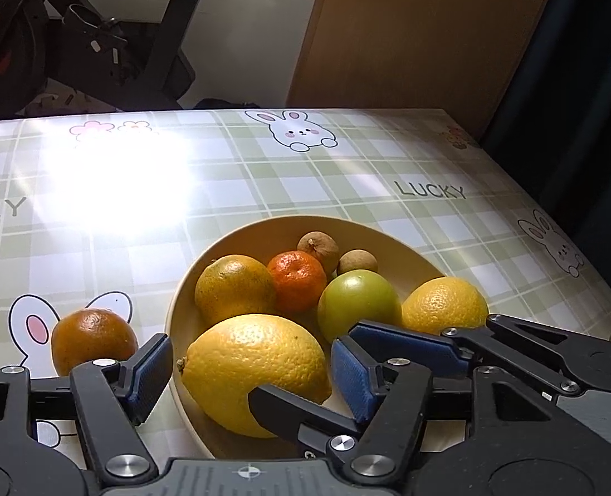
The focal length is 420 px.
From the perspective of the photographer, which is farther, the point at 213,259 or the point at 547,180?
the point at 547,180

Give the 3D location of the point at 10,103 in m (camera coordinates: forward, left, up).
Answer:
(0.885, 0.797, 0.406)

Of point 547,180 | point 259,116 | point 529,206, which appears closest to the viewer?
point 259,116

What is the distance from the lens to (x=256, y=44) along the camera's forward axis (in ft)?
3.785

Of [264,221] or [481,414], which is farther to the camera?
[264,221]

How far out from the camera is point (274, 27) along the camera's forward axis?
43.92 inches

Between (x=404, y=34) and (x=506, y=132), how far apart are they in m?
0.217

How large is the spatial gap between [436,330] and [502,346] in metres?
0.059

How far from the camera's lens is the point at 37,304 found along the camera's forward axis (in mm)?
199

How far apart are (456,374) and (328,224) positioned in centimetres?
14.6

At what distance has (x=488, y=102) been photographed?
0.574 meters

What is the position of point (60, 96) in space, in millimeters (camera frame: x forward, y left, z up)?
(977, 681, 437)

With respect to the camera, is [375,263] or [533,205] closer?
[375,263]

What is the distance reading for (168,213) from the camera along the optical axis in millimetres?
279

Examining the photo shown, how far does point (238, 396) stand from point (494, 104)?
23.53 inches

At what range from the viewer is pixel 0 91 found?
851mm

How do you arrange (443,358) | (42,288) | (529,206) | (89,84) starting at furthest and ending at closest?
1. (89,84)
2. (529,206)
3. (42,288)
4. (443,358)

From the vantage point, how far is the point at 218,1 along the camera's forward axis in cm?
104.4

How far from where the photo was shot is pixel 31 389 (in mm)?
81

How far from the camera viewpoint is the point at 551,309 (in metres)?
0.331

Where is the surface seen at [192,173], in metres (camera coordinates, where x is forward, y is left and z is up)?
(0.317, 0.089, 0.059)

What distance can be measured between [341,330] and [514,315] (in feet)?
0.603

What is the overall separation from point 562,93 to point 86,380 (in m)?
0.635
